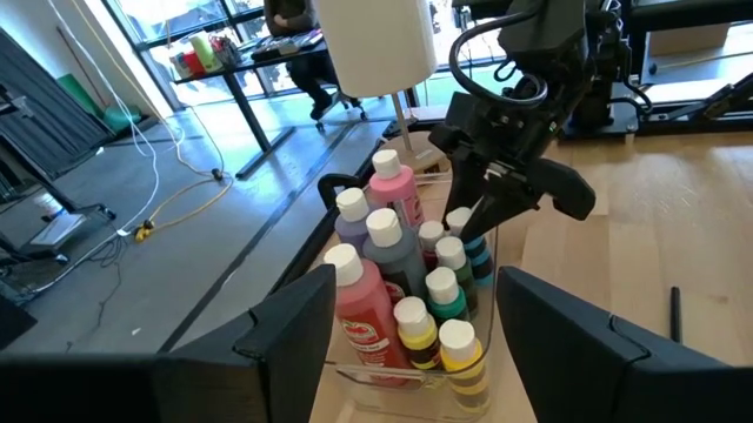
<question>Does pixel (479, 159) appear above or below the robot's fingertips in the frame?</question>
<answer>Pixel (479, 159) appears above the robot's fingertips in the frame.</answer>
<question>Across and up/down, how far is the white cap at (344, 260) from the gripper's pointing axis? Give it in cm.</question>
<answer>The alignment correction needed for the white cap at (344, 260) in the gripper's frame is 3.9 cm to the left and 8.0 cm down.</answer>
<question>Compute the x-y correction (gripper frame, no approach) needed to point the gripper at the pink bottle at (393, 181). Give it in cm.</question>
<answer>To line the gripper up with the pink bottle at (393, 181) in its own frame, it should move 0.3 cm to the right and 5.2 cm down.</answer>
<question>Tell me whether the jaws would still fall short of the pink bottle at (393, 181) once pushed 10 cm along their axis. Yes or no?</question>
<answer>yes</answer>
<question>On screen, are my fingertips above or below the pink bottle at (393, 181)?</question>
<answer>In the camera image, the fingertips are below the pink bottle at (393, 181).</answer>
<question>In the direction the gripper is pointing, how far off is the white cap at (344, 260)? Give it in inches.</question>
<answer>To be level with the white cap at (344, 260), the gripper must still advance 6.8 in.</answer>
